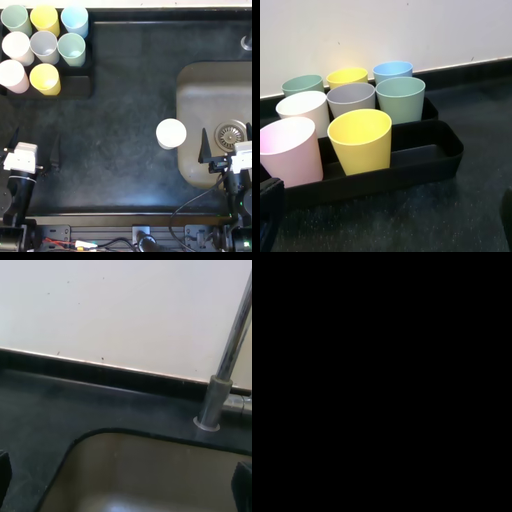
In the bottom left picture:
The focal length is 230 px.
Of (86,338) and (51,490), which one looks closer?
(51,490)

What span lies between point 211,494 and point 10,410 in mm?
382

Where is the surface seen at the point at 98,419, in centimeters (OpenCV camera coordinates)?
(-4.7, 5.8, 39.2)

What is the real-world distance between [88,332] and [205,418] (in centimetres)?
29.1

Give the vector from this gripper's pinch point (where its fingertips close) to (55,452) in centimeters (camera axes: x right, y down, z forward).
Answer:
(-9.5, 5.5, 21.3)

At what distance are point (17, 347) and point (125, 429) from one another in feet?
1.042

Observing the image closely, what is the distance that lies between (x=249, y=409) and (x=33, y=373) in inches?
17.36

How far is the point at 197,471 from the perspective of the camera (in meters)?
0.396

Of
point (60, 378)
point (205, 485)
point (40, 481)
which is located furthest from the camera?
point (60, 378)

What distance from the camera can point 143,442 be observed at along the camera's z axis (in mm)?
383

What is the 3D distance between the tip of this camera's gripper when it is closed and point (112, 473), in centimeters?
33.4

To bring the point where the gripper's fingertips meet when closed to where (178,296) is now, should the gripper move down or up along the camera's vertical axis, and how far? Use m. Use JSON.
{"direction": "up", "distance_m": 0.208}

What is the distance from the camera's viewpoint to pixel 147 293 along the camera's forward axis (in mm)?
447

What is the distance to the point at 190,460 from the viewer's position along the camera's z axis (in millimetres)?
389

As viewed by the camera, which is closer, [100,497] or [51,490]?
[51,490]

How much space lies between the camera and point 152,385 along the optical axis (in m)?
0.501

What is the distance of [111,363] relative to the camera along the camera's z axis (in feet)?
1.671

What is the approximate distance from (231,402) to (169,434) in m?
0.120

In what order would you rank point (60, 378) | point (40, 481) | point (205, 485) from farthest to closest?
point (60, 378), point (205, 485), point (40, 481)

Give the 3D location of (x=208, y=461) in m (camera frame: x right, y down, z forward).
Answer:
(0.140, 0.127, 0.386)

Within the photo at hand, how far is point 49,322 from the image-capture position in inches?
19.07

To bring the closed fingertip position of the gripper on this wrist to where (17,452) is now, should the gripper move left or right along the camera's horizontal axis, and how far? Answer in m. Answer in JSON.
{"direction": "left", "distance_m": 0.142}

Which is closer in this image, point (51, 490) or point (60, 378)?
point (51, 490)

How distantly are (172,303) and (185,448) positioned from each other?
27.5 centimetres

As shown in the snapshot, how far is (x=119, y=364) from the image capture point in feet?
1.669

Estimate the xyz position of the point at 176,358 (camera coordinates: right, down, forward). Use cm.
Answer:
(10.8, -5.9, 49.4)

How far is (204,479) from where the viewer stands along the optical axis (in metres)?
0.400
